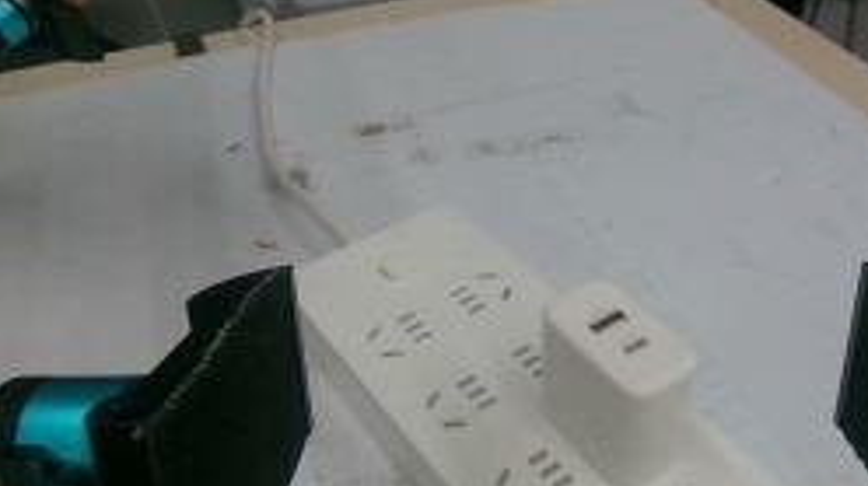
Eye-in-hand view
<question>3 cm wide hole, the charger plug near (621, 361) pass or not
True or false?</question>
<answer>False.</answer>
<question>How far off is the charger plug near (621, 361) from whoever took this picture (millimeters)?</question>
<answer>That's 217 mm.</answer>
